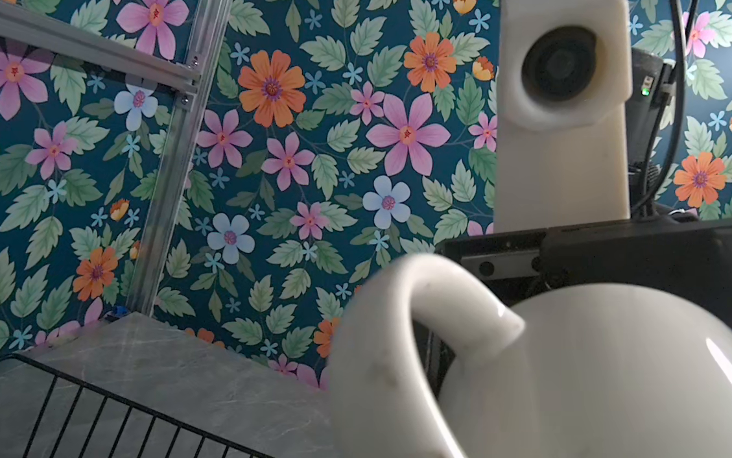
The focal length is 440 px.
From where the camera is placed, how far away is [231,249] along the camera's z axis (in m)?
0.863

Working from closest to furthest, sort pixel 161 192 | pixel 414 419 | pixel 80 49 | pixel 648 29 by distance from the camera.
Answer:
1. pixel 414 419
2. pixel 80 49
3. pixel 648 29
4. pixel 161 192

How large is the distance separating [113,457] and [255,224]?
0.405 m

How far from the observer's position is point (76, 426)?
1.933ft

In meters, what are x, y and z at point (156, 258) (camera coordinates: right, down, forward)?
(-0.374, 0.055, 0.872)

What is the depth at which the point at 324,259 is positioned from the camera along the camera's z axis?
828 mm

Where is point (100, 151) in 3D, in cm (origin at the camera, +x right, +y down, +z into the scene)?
(-37.4, -10.1, 71.1)

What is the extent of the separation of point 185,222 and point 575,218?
0.838m

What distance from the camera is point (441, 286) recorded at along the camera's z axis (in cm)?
7.0

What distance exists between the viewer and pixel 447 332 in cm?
7.5

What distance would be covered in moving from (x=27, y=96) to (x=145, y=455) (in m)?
0.422

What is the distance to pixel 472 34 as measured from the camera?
2.380ft

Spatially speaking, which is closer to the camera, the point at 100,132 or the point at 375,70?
the point at 100,132

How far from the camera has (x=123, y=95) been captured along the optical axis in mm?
719

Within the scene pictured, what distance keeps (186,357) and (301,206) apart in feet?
1.044

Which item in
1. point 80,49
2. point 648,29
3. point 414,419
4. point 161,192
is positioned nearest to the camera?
point 414,419

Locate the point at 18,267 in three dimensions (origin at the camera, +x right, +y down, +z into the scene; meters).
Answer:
(-0.443, 0.051, 0.647)

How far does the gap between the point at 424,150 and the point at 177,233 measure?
0.482 metres

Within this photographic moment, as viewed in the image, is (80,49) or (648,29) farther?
(648,29)

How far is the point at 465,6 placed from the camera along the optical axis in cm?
72.4

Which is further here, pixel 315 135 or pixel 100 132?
pixel 315 135

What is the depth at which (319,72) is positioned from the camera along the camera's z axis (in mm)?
795

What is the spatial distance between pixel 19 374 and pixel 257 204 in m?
0.396
